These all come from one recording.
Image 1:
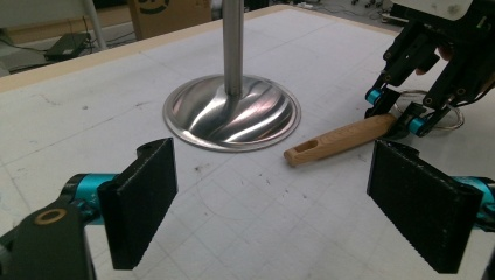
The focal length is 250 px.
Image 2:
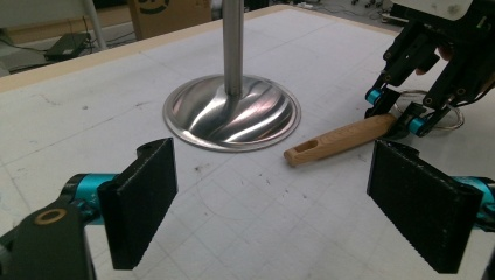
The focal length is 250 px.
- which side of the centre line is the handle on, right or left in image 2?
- Right.
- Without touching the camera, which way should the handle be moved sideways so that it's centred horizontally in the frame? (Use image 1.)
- Left.
